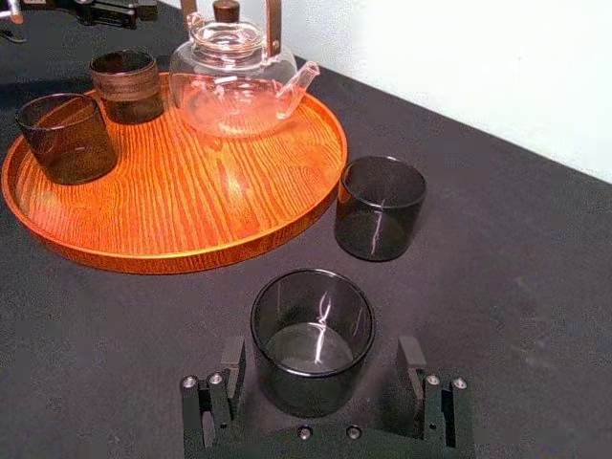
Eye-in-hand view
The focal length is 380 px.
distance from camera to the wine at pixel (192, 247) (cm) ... Not in this picture.
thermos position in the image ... Not in this picture.
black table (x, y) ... (535, 286)
